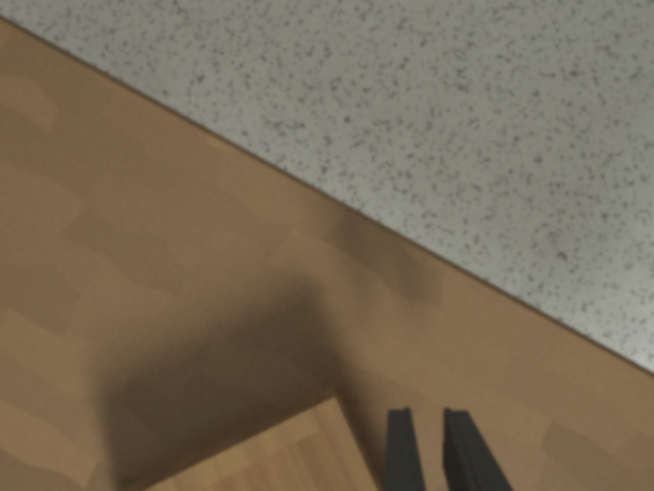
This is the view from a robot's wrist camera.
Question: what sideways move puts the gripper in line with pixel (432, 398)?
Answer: 0.4 centimetres right

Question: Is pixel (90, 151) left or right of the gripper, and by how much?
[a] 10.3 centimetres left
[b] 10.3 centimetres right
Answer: [a]

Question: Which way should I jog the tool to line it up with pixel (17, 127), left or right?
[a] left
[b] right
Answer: [a]

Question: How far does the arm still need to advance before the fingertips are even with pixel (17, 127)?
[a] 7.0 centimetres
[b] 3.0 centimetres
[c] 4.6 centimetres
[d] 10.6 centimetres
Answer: [b]

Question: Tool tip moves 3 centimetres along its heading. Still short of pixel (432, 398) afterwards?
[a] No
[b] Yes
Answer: [a]

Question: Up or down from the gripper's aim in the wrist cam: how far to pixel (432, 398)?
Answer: 0.2 centimetres up

